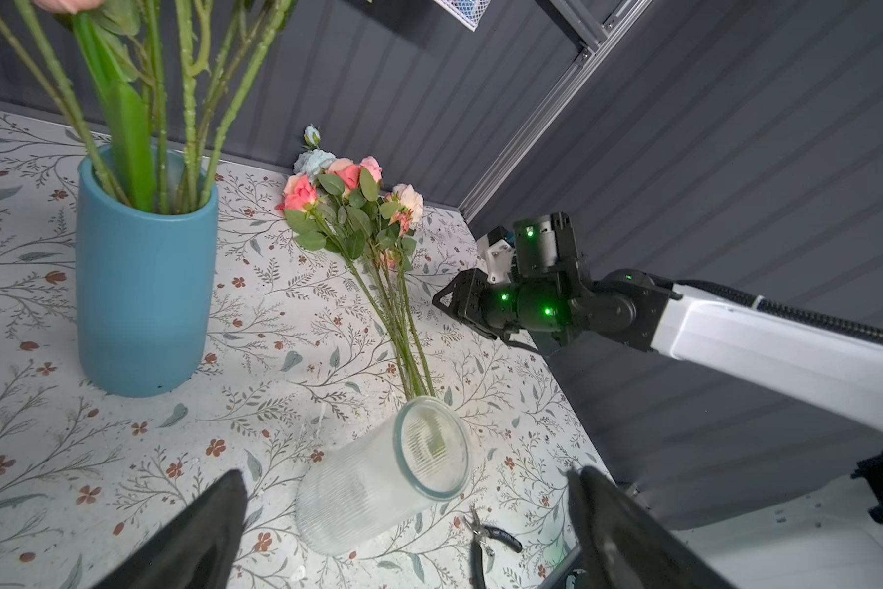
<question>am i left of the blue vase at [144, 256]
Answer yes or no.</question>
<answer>no</answer>
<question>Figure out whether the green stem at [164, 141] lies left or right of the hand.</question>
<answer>left</answer>
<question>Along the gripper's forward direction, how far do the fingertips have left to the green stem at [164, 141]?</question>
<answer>around 18.4 cm</answer>
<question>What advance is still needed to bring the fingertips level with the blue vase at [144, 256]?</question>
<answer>around 13.9 cm</answer>
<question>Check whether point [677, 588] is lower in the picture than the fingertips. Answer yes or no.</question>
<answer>yes</answer>
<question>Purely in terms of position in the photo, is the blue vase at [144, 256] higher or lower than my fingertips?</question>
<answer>higher</answer>
